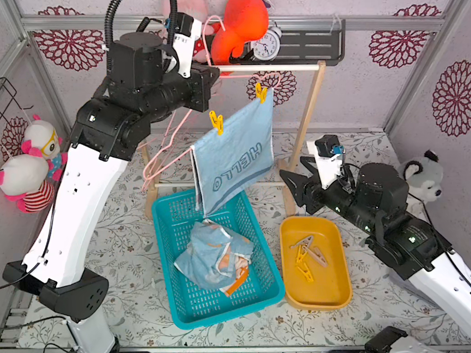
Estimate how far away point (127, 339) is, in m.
0.801
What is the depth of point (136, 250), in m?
0.948
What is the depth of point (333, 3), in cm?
92.7
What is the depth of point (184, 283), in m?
0.883
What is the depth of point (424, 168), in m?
0.858
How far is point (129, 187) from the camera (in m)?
1.093
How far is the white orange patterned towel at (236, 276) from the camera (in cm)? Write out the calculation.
True span ≈ 10.7 cm
Edges: (229, 296), (244, 257)
Span in pixels = sqrt((244 - 229)^2 + (296 - 257)^2) = 42 px
Focal length ≈ 340 px
Depth = focal length * true span / span in pixels = 340 * 10.7 / 42 = 86.6 cm
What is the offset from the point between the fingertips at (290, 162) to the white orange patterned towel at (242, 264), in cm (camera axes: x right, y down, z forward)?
-8.1, 26.9, 20.8
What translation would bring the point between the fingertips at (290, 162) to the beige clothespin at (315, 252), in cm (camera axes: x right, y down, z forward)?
12.0, 24.5, 23.7
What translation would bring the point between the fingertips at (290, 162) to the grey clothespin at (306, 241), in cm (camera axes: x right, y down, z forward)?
10.5, 22.0, 26.5
